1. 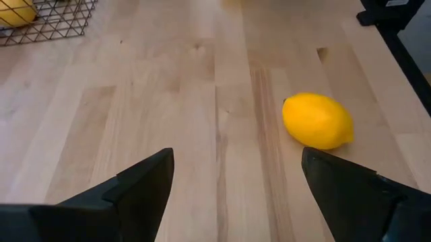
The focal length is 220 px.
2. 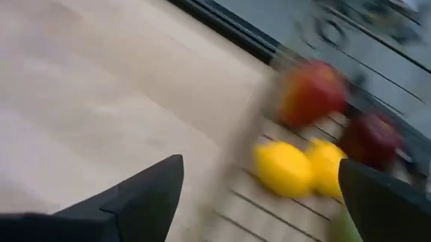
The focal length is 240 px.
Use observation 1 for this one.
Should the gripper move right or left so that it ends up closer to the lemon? right
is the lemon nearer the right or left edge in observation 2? right
